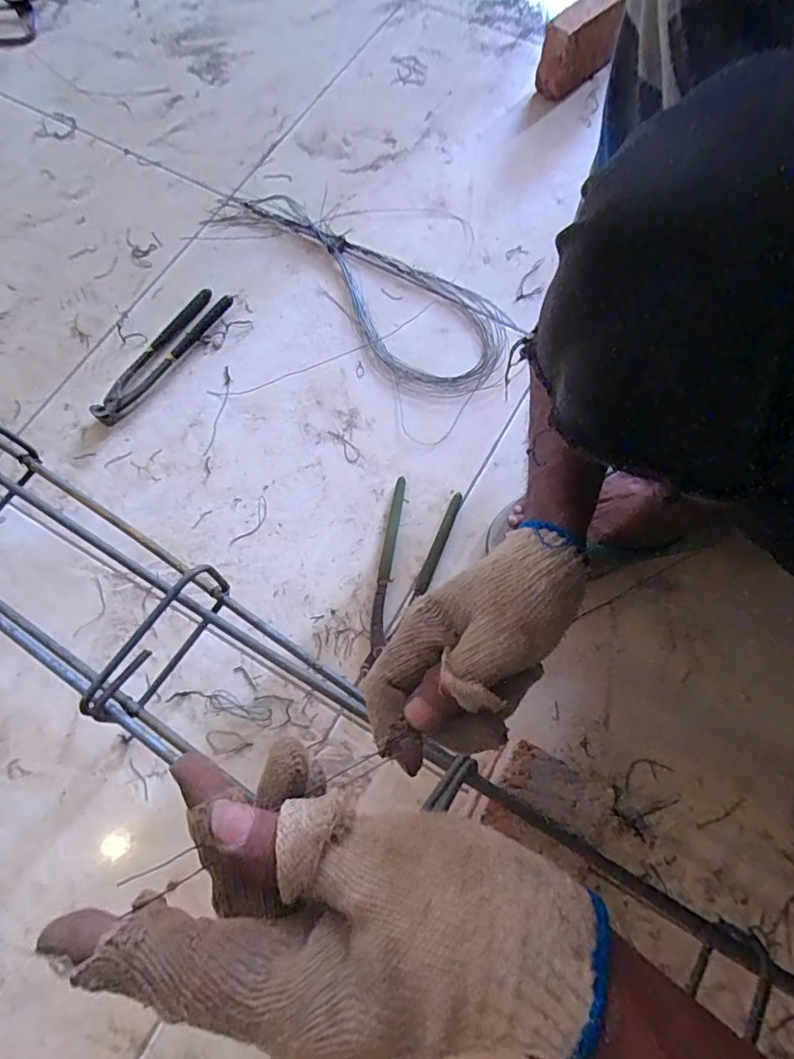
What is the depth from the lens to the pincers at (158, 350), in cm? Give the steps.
Edge pixels: (226, 295), (102, 424)
Real span parallel to the image plane: about 22.3 cm
Span in pixels = sqrt((226 - 102)^2 + (424 - 295)^2) = 179 px
Focal length: about 540 px
Distance = focal length * real span / span in pixels = 540 * 22.3 / 179 = 67.3 cm
